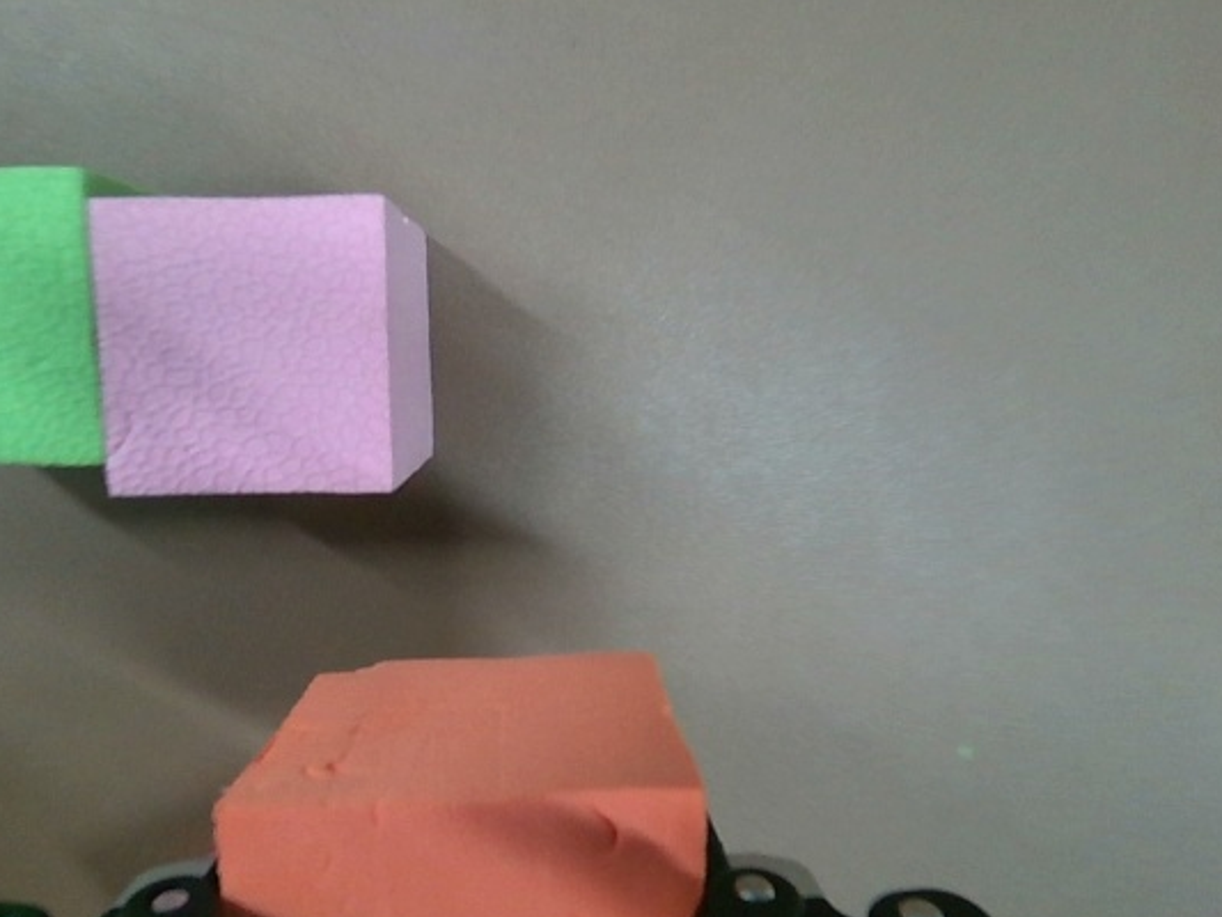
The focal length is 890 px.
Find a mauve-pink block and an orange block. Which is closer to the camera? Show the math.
Mauve-pink block: at (260, 322), depth ≈ 17.7 cm
Orange block: at (459, 837), depth ≈ 10.8 cm
Comparison: 10.8 < 17.7
Closer to the camera: orange block
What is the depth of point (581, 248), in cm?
23.4
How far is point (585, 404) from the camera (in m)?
0.240
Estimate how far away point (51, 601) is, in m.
0.246
